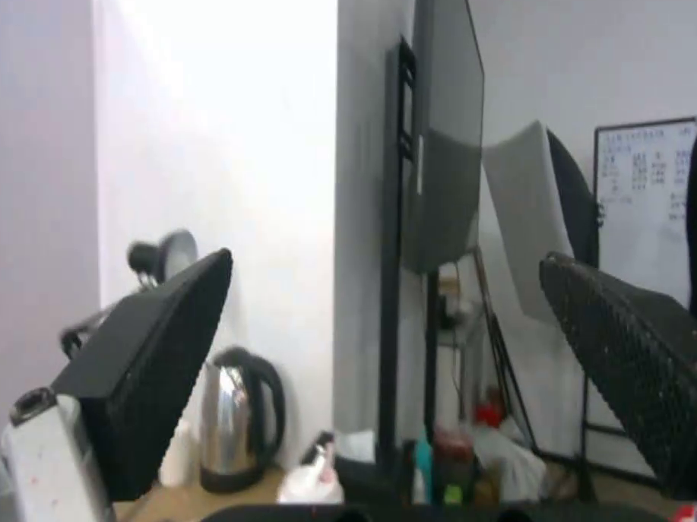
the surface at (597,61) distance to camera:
2.500 metres
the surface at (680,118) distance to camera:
2.138 metres
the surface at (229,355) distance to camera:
0.855 metres
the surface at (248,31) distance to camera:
0.897 metres
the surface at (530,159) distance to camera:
1.449 metres
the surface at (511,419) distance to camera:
2.177 metres
